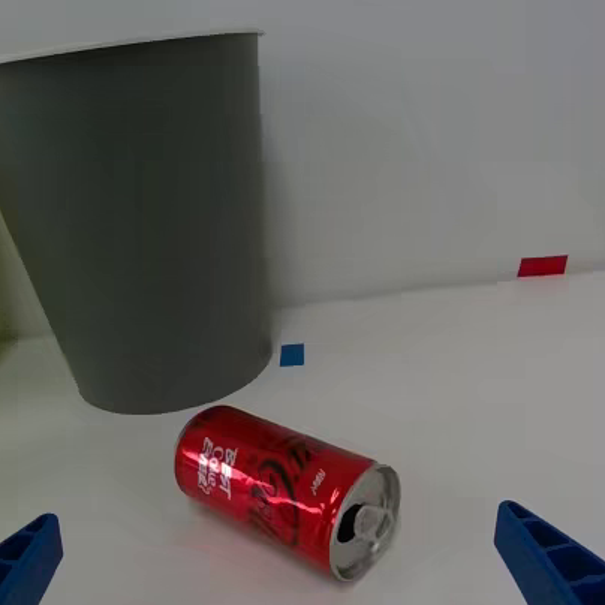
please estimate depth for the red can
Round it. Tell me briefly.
Estimated at 24 cm.

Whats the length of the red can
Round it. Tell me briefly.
Roughly 11 cm.

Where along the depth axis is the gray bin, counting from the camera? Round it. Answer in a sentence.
The gray bin sits about 34 cm away.

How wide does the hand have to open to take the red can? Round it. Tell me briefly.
Maybe 5 cm.

